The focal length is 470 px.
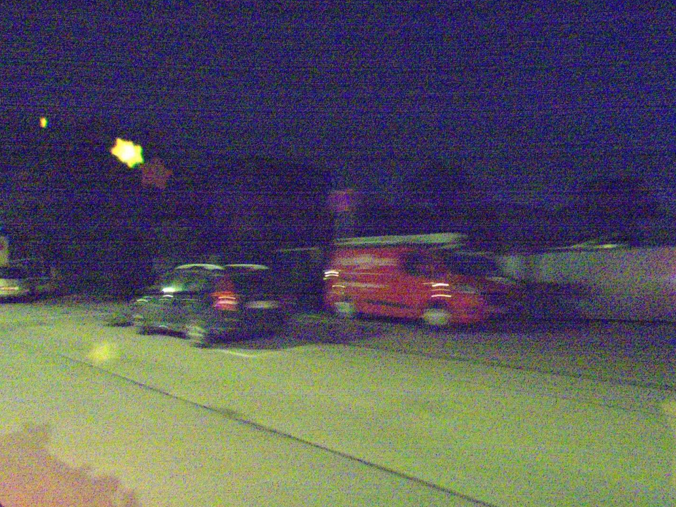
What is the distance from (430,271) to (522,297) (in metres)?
4.42

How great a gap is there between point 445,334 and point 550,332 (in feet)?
8.20

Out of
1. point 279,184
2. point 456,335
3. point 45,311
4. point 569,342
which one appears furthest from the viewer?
point 279,184

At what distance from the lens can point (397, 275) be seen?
11.3 metres

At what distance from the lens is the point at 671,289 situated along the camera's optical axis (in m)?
11.7

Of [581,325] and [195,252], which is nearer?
[581,325]

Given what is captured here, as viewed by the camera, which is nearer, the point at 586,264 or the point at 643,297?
the point at 643,297

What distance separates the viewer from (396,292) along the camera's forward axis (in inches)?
444

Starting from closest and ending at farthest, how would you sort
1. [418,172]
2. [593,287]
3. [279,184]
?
[593,287] → [279,184] → [418,172]

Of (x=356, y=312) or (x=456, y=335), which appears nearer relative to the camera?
(x=456, y=335)

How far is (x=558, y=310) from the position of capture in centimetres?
1357

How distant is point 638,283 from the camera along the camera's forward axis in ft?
40.0

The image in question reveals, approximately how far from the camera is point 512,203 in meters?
34.6

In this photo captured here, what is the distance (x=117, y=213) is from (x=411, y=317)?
605 inches

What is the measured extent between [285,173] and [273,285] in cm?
3260

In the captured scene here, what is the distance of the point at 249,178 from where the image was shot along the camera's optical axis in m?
39.3

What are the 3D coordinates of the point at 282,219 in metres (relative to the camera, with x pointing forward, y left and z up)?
(40.09, 4.67, 2.78)

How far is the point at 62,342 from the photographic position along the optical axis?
9839 millimetres

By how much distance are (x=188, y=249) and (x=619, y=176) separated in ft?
165

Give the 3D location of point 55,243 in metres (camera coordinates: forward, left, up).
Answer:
(24.76, 14.51, 0.49)

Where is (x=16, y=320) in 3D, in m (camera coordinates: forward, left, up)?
(14.60, 9.72, -1.98)

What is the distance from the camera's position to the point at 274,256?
1761cm

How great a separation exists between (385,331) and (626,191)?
4978 centimetres
